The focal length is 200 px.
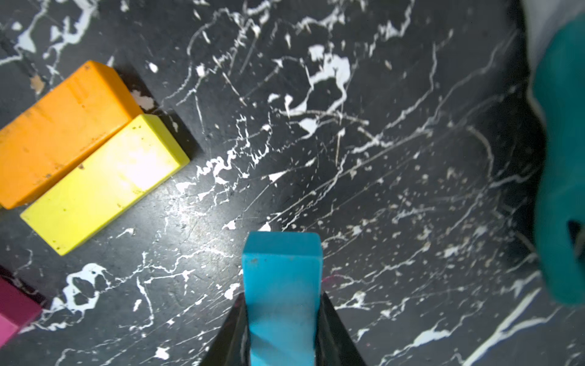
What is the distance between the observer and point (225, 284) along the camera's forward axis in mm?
140

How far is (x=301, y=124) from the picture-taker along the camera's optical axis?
4.58 inches

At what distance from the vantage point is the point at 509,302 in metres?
0.152

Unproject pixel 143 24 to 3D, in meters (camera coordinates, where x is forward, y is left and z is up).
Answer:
(0.102, 0.070, 0.075)

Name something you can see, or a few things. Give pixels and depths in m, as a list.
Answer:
- teal-blue block [282,263]: 0.072 m
- orange block [60,127]: 0.101 m

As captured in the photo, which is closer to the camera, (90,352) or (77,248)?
(77,248)

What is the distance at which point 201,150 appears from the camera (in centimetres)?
11.8

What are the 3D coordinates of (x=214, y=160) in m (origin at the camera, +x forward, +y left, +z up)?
(0.120, 0.040, 0.014)

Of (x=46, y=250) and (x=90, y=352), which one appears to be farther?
(x=90, y=352)

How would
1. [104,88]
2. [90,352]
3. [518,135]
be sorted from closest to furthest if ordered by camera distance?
[104,88], [518,135], [90,352]

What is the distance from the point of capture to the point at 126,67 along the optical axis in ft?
0.352

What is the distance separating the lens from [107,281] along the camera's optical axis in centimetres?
13.8

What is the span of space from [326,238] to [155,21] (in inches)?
5.74

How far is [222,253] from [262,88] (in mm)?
97

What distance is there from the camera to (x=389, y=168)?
12.4 centimetres

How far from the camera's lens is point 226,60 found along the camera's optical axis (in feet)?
0.352

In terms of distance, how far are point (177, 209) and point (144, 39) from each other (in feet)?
0.282

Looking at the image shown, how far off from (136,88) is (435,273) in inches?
8.51
